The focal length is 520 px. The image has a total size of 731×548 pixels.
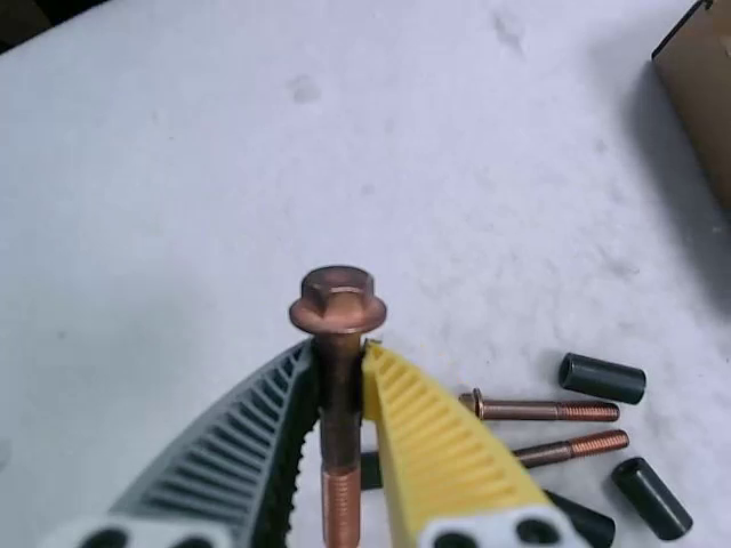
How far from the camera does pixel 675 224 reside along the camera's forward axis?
0.756 feet

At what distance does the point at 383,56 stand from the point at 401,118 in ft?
0.098

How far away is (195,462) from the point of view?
3.46 inches

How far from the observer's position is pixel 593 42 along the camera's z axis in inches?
9.18

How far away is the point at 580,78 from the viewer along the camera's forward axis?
9.15 inches

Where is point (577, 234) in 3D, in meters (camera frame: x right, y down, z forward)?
(0.099, -0.015, 0.233)

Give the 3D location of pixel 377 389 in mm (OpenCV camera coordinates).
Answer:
(4, 26, 111)

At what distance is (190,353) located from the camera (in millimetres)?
243

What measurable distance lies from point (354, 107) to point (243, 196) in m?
0.065

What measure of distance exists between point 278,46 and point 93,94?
0.089 meters

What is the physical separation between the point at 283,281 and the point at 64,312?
4.14 inches

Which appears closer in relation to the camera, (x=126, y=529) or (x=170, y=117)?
(x=126, y=529)

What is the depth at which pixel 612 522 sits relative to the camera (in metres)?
0.225

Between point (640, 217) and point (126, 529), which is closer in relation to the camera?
point (126, 529)

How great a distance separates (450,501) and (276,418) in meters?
0.035

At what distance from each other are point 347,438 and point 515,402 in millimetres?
130

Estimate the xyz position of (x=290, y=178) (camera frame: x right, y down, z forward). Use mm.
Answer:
(-31, -42, 238)

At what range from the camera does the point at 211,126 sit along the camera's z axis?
24.1 centimetres

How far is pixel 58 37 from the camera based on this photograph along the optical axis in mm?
244

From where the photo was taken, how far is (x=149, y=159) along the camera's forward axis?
0.242 meters
